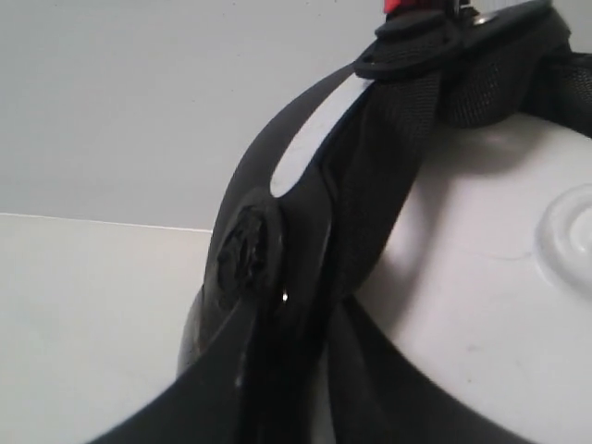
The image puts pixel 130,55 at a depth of 24.2 in.
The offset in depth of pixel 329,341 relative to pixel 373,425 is 1.4 in.
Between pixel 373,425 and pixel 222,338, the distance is 1.5 in.
